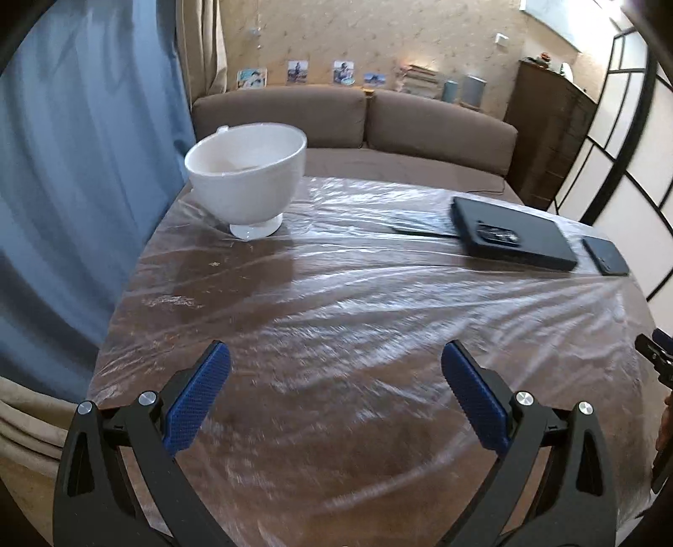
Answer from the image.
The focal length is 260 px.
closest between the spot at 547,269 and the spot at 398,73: the spot at 547,269
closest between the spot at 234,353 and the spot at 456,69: the spot at 234,353
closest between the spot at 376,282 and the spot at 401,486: the spot at 401,486
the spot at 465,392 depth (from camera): 83 millimeters
